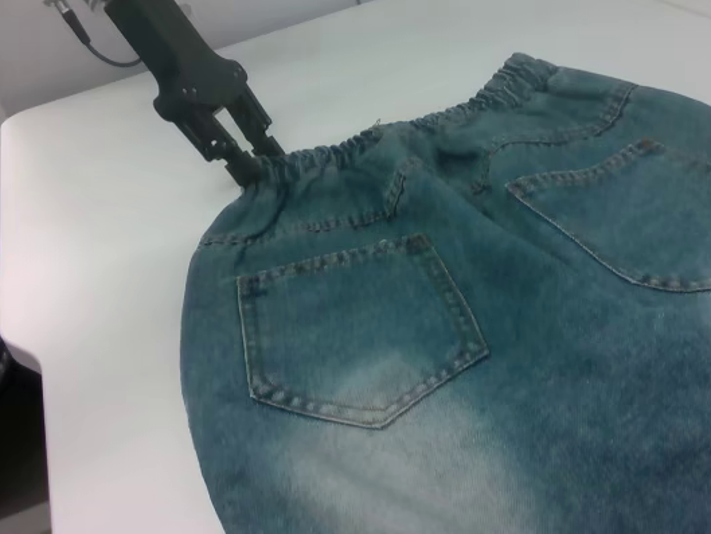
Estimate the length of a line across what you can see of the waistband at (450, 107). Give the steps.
Actual size ≈ 22.9 cm
Edge pixels: (266, 182), (552, 66)
Size in the image = √((552 - 266)² + (182 - 66)²) = 309 px
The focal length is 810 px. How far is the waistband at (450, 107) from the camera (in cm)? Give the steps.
Distance from the camera = focal length · actual size / size in the image = 810 · 22.9 / 309 = 60.0 cm
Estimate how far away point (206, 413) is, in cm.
39.6
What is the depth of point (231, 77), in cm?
56.4
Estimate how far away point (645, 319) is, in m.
0.379
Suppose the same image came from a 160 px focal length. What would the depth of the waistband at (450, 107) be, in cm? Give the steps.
Distance from the camera = focal length · actual size / size in the image = 160 · 22.9 / 309 = 11.9 cm
